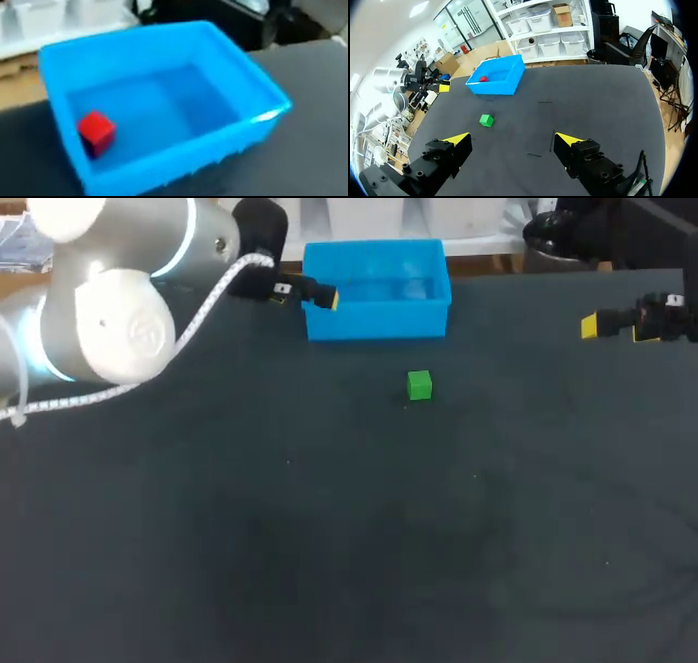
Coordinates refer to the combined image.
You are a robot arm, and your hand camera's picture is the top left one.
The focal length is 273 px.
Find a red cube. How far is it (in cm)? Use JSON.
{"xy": [95, 133], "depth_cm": 24.6}
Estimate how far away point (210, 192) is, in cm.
26.7
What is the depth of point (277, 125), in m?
0.360
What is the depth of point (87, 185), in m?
0.176
